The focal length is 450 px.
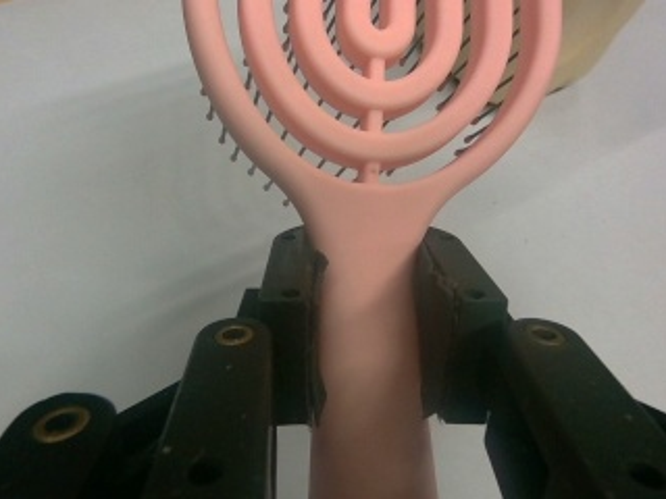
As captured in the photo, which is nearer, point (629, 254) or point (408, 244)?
point (408, 244)

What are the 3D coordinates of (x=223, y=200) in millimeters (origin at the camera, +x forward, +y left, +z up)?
(193, 47, 21)

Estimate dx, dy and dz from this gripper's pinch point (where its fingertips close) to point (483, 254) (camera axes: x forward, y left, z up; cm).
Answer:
(8.3, -5.8, 0.5)

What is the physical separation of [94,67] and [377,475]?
23.4cm

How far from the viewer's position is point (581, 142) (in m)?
0.236

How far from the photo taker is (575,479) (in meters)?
0.048

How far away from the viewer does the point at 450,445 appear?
0.156m

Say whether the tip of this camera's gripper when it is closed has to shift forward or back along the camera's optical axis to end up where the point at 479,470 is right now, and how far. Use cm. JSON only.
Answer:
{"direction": "forward", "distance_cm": 4.0}

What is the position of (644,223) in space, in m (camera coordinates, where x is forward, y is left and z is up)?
(0.215, -0.146, 0.012)

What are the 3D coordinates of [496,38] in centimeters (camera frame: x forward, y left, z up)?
(9.0, -3.2, 4.2)

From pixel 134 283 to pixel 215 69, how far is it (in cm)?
12.5

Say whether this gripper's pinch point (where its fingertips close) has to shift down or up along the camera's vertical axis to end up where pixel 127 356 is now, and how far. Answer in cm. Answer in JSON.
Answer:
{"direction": "down", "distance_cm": 3.0}

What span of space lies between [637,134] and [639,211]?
0.174 ft

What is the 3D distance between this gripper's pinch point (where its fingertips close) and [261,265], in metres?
0.075

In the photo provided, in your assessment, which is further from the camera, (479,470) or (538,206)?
(538,206)

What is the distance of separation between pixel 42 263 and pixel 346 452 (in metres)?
0.152

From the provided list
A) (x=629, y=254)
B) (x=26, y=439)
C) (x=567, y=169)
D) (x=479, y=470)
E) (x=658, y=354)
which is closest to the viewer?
(x=26, y=439)

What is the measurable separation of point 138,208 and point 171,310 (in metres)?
0.049

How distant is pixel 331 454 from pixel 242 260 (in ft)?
0.384

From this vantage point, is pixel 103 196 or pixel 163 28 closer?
pixel 103 196

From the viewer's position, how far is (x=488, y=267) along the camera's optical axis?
193 millimetres

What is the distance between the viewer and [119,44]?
231mm

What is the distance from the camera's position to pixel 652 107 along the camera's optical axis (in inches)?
10.12

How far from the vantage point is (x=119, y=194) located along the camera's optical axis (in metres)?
0.188

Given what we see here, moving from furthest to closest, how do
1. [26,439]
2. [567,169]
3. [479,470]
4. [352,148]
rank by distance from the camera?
[567,169]
[479,470]
[352,148]
[26,439]

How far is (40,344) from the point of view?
0.156 metres

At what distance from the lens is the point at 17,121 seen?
20.0cm
